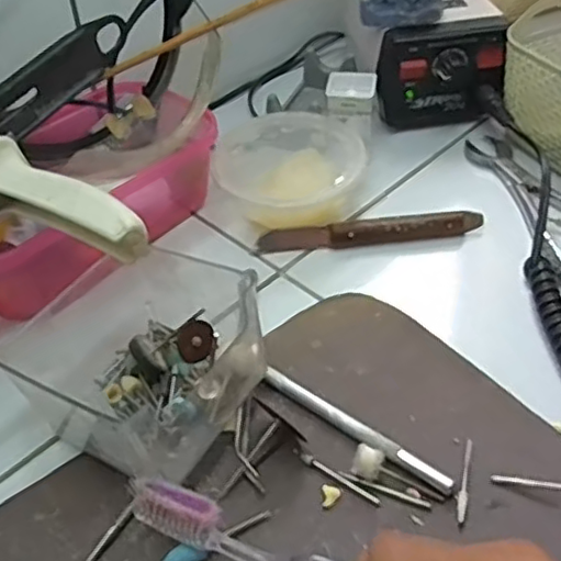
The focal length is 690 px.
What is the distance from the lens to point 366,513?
1.068 ft

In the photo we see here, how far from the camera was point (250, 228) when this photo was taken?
463 mm

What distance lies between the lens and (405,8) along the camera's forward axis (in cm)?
48.7

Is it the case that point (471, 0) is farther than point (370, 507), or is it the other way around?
point (471, 0)

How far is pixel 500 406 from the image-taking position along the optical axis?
1.180 ft

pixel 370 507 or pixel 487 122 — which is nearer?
pixel 370 507

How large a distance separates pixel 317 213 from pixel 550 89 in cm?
17.8

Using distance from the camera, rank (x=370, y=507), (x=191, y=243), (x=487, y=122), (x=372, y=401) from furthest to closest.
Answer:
(x=487, y=122) → (x=191, y=243) → (x=372, y=401) → (x=370, y=507)

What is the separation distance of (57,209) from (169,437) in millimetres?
125

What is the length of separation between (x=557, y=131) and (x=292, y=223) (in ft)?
0.638

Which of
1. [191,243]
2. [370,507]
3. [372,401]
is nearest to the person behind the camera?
[370,507]

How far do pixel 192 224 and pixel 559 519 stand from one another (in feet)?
0.936

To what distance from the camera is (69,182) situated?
35.0 centimetres

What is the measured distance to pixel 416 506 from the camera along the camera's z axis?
1.067ft

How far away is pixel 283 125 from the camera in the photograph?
0.489m

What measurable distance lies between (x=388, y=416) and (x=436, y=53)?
284 millimetres

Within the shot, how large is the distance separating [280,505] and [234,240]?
0.188 m

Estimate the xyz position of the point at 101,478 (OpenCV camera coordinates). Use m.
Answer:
(-0.086, 0.093, 0.339)

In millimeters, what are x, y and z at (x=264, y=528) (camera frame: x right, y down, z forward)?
(-8, 110, 322)

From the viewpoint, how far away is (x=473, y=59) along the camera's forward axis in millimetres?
504

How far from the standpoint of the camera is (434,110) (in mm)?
535

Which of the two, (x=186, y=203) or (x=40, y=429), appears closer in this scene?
(x=40, y=429)

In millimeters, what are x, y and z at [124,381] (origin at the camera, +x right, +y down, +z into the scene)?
(-82, 52, 368)
